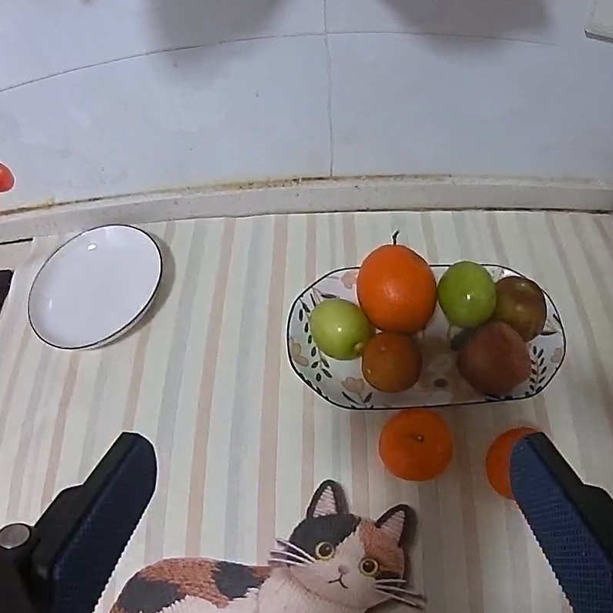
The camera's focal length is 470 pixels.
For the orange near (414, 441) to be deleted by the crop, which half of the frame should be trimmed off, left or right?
Right.

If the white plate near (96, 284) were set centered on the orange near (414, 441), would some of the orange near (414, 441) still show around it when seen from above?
No.

